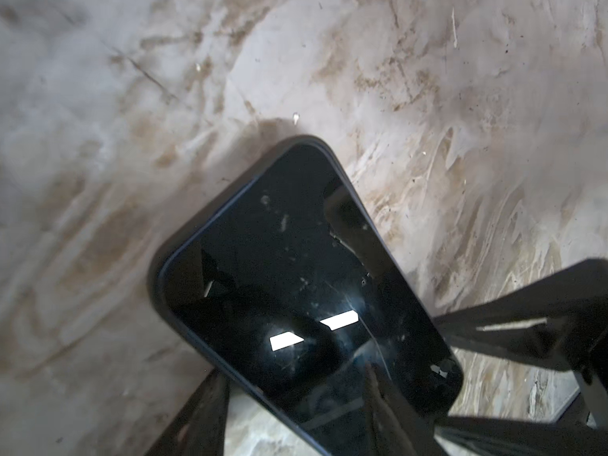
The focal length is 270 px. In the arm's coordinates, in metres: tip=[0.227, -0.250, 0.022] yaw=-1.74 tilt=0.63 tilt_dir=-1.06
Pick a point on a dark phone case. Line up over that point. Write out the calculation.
Dark phone case: at (173, 246)
Where the gripper would land: (288, 378)
Gap right in the image ≈ -0.037 m
Gap up in the image ≈ 0.048 m
Image right, in the arm's axes = (cos(yaw), sin(yaw)) = (cos(-1.74), sin(-1.74)) = (-0.168, -0.986)
Image up, in the arm's axes = (-sin(yaw), cos(yaw)) = (0.986, -0.168)
Move = gap right × image right + gap up × image up = -0.037 × (-0.168, -0.986) + 0.048 × (0.986, -0.168) = (0.054, 0.028) m
Target = tip + move = (0.227, -0.250) + (0.054, 0.028) = (0.281, -0.222) m
Length of the move = √(0.054² + 0.028²) = 0.061 m
Lined up before the move (within 0.02 m)? 0.061 ≥ 0.02, so no
